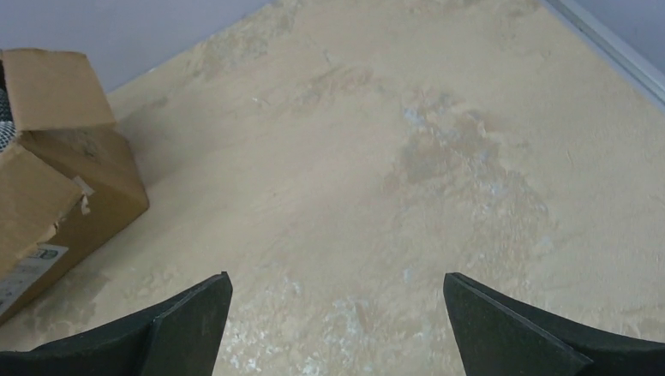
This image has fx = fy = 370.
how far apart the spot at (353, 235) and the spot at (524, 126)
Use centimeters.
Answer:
16.1 centimeters.
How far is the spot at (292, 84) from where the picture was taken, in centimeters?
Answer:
39.3 centimeters.
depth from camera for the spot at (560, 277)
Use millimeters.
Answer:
237 millimeters.
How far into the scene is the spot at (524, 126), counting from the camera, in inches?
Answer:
11.4 inches.
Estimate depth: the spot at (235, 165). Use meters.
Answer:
0.370 meters.
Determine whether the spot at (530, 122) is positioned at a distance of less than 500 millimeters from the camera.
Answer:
Yes.
